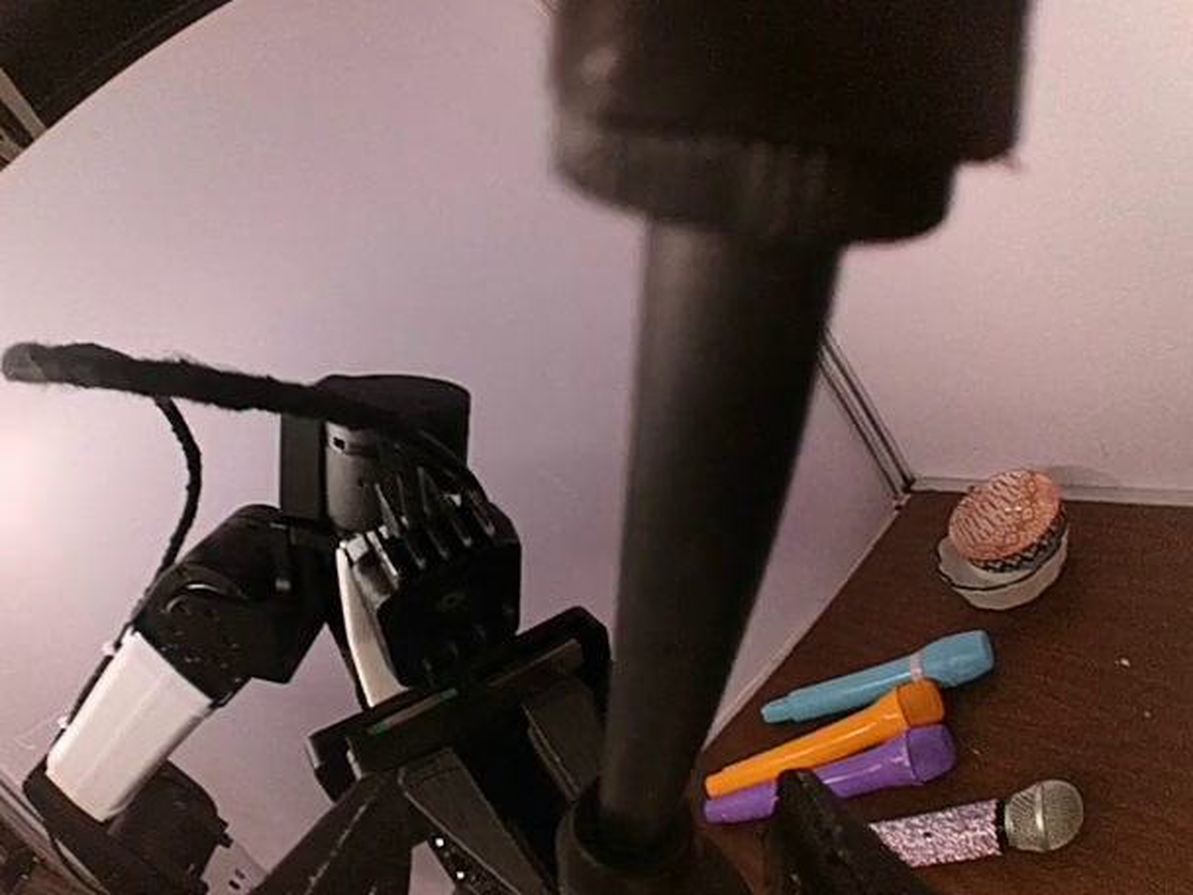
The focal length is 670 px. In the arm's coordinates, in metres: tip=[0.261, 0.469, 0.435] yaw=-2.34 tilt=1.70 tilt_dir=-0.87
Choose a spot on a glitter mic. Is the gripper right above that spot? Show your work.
Glitter mic: pixel (1042, 817)
Spot straight below the gripper: below the picture
Error right in the picture ≈ 0.096 m
Error up in the picture ≈ 0.168 m
Picture right, in the arm's axes = (cos(yaw), sin(yaw)) = (cos(-2.34), sin(-2.34)) = (-0.696, -0.718)
Picture up, in the arm's axes = (-sin(yaw), cos(yaw)) = (0.718, -0.696)
Move = error right × picture right + error up × picture up = 0.096 × (-0.696, -0.718) + 0.168 × (0.718, -0.696) = (0.054, -0.186) m
Target = tip + move = (0.261, 0.469) + (0.054, -0.186) = (0.315, 0.283) m
Distance to move = √(0.054² + (-0.186)²) = 0.194 m
Lined up (within 0.02 m)? 0.194 ≥ 0.02, so no
